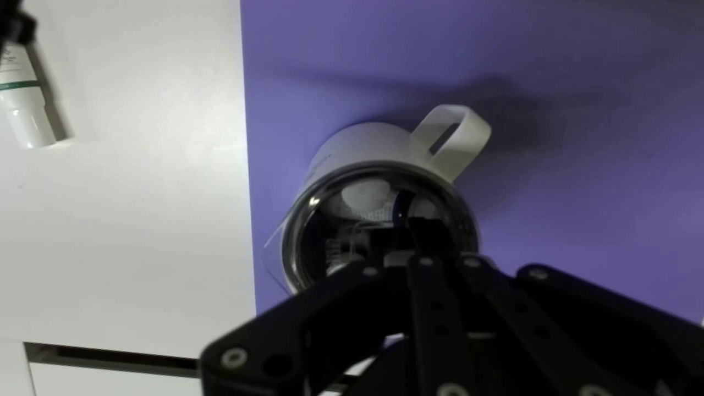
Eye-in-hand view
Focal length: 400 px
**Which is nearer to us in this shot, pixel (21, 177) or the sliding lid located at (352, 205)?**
sliding lid located at (352, 205)

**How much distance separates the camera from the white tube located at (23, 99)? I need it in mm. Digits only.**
233

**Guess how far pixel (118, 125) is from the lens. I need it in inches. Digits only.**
10

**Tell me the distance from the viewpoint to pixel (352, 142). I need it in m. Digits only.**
0.20

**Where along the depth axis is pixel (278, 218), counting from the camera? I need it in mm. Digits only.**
275

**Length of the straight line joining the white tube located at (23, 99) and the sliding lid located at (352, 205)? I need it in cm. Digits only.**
21

